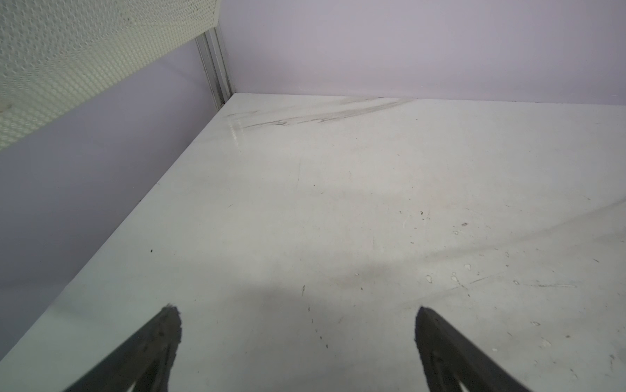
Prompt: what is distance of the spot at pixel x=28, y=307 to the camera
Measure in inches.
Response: 7.6 inches

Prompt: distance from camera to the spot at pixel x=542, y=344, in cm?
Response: 15.9 centimetres

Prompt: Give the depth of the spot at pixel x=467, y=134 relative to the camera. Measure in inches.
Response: 12.0 inches

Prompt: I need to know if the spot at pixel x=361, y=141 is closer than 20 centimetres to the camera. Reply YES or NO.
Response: NO

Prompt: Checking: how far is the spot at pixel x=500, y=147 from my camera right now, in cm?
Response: 28.6 centimetres

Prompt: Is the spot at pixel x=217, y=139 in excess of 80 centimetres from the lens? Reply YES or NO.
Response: NO

